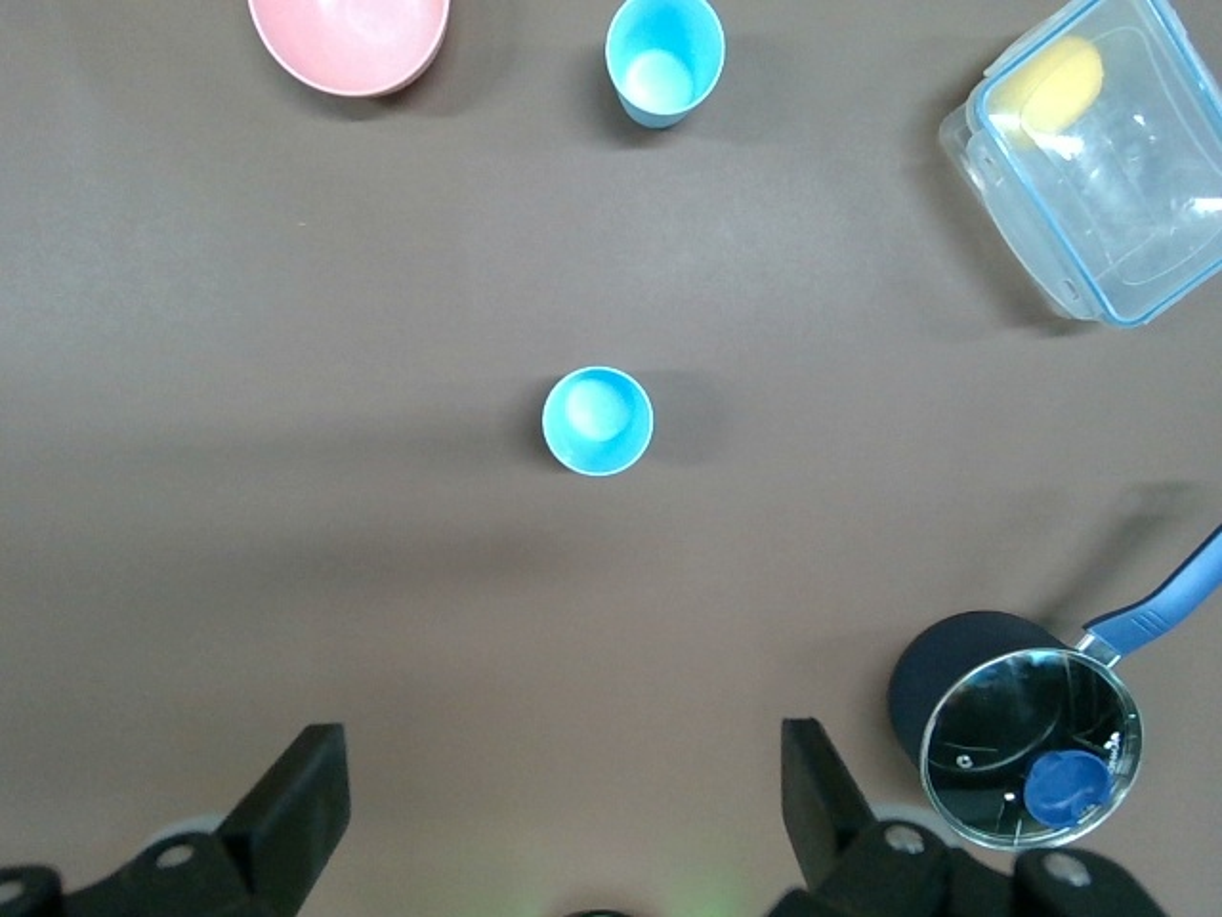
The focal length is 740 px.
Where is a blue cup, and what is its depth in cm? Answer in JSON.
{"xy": [596, 411], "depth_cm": 59.2}
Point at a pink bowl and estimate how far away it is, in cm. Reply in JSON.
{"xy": [340, 46], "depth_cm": 52.7}
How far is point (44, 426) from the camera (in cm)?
59.5
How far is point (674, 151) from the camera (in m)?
0.557
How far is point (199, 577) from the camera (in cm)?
62.0
